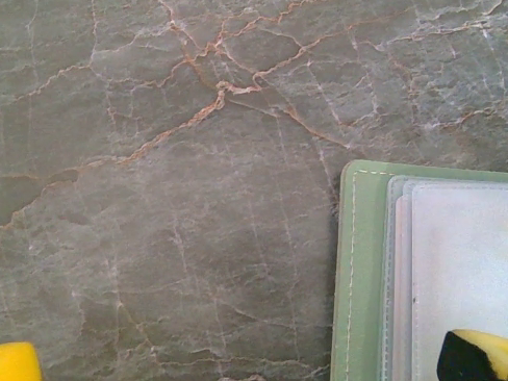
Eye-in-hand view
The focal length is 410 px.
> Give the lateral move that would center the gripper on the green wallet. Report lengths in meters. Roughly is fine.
Right: 0.04 metres.
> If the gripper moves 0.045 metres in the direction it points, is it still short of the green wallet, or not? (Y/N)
N.
